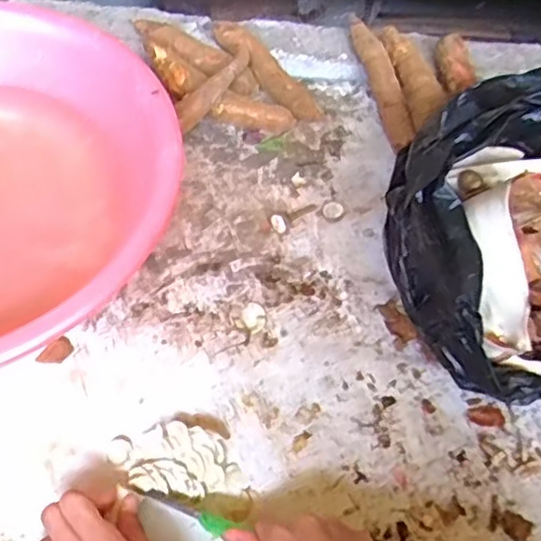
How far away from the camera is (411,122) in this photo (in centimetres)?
69.4

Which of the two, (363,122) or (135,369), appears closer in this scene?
(135,369)

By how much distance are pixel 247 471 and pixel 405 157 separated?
30.6 centimetres

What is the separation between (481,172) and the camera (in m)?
0.608

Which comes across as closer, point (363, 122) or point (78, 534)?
point (78, 534)

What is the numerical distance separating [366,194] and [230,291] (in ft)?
0.602

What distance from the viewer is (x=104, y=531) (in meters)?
0.427

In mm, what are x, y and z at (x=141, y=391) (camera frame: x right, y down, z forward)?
(-104, 95, 527)

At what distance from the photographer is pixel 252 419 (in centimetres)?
52.6

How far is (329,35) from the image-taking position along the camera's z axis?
0.795 meters

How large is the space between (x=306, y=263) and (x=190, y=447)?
0.672 ft

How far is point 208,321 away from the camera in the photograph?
572 millimetres

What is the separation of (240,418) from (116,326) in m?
0.131

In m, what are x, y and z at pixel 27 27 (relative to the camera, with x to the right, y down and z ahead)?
(-0.247, -0.246, 0.613)

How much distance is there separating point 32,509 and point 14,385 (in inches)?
3.80

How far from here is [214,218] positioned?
0.636 meters

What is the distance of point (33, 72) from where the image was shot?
63.6 centimetres

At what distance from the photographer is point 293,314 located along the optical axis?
1.924 ft

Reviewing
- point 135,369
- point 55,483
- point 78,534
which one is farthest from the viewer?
point 135,369

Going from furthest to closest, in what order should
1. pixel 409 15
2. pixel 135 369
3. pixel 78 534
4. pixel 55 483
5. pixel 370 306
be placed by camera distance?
pixel 409 15 → pixel 370 306 → pixel 135 369 → pixel 55 483 → pixel 78 534

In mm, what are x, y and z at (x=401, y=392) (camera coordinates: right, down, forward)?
(104, 96, 554)

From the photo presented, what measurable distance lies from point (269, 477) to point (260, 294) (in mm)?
157
